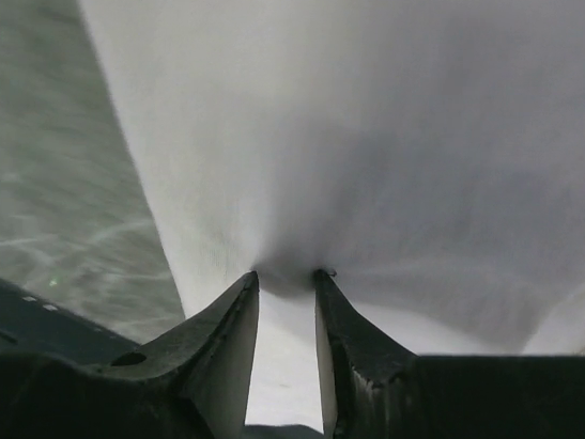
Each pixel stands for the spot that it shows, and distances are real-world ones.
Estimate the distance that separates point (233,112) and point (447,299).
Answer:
9.4 centimetres
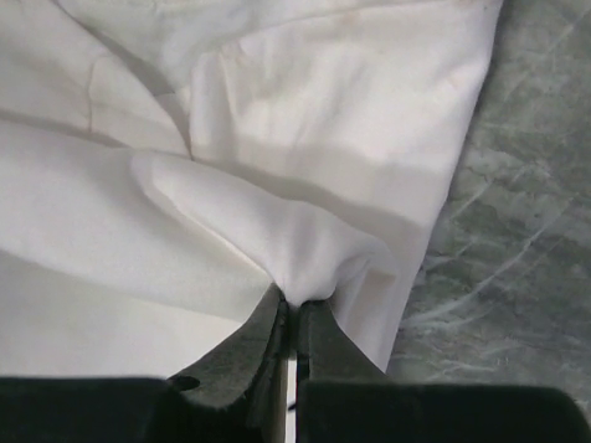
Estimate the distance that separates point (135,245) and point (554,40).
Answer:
14.3 centimetres
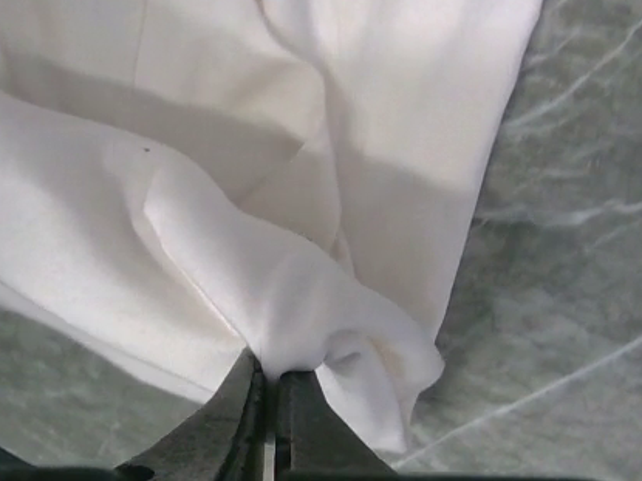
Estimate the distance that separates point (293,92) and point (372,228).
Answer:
6.3 centimetres
